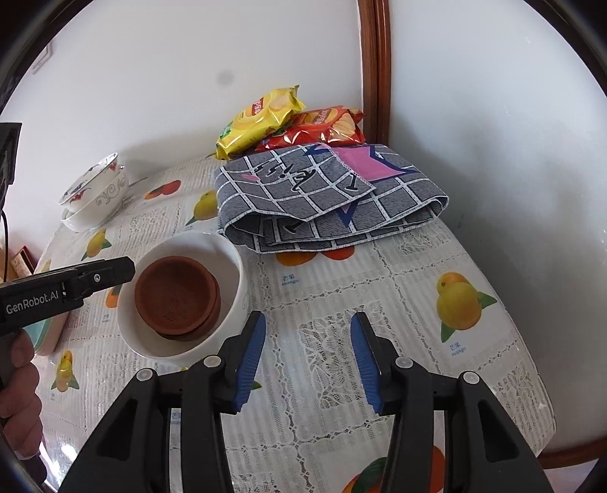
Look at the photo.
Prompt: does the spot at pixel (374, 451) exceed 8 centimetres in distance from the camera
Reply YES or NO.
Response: YES

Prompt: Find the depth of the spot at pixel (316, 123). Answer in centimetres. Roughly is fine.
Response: 36 centimetres

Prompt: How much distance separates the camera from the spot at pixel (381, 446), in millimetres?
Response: 125 millimetres

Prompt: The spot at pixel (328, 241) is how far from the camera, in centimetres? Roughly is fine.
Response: 25 centimetres

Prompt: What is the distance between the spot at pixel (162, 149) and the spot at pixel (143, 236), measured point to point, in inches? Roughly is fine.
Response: 11 inches

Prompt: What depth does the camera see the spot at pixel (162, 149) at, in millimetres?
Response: 437 millimetres

